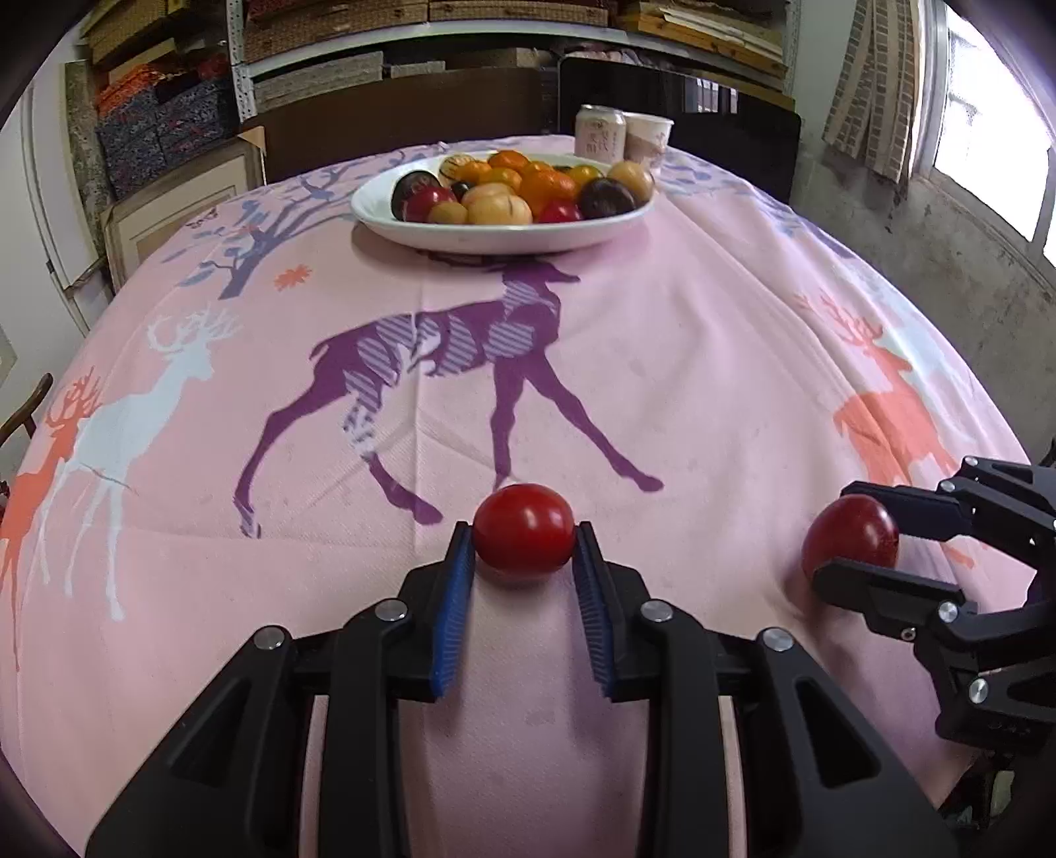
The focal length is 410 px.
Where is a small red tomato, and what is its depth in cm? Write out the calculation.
Pixel: (524, 528)
Edge pixels: (473, 532), (575, 532)
Apparent span = 575 − 473 = 102 px
Actual span ≈ 2.9 cm
Depth = focal length × actual span / apparent span = 410 × 2.9 / 102 = 11.7 cm
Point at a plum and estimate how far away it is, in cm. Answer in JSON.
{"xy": [847, 538], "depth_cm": 9.4}
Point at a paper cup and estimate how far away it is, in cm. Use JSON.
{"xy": [647, 134], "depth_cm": 40.1}
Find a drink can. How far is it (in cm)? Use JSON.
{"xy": [599, 132], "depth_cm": 39.2}
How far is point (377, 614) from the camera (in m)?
0.075
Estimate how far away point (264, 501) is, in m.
0.142
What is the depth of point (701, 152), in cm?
146.1
